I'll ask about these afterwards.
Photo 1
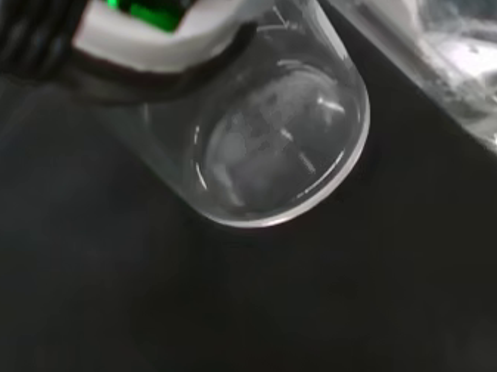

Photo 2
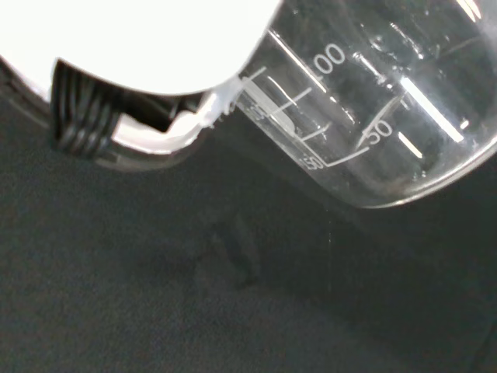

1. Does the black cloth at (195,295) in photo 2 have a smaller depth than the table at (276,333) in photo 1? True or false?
False.
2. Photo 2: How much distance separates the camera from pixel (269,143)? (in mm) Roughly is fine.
290 mm.
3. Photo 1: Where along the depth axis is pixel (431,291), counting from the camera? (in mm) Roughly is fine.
227 mm.
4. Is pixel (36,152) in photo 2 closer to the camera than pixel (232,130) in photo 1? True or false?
True.
